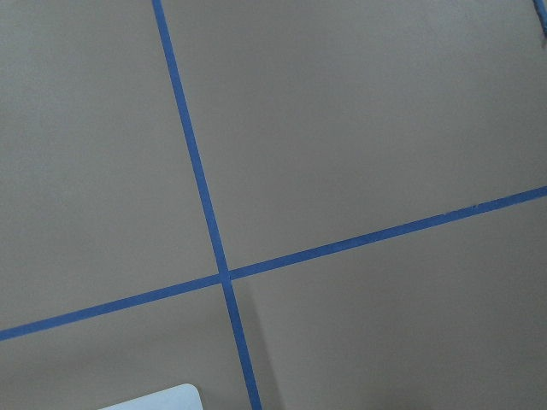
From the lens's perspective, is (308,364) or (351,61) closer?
(308,364)

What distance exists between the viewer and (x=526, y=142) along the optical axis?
410 millimetres

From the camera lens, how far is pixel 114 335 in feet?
1.32

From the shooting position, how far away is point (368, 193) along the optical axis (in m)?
0.41

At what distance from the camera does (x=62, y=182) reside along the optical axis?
42.0 centimetres

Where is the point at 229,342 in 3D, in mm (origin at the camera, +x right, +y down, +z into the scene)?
(-44, 136, 397)

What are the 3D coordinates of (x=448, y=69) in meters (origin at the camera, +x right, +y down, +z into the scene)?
(0.185, -0.146, 0.421)

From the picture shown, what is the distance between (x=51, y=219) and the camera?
0.42 m

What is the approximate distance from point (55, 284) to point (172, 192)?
152 millimetres

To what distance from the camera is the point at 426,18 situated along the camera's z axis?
1.404 ft

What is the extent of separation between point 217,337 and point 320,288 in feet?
0.38

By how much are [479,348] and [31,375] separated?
44.9 cm

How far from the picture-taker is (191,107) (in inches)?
16.71

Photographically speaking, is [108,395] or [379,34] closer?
[108,395]

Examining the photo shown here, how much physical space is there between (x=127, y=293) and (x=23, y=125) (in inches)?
8.45

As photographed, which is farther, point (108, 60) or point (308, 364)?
point (108, 60)

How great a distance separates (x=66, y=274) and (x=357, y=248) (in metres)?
0.30

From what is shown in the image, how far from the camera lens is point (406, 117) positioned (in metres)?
0.42

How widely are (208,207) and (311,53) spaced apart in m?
0.20

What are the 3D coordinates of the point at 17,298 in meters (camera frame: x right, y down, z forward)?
(-0.264, 0.094, 0.408)

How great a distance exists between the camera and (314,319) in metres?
0.40
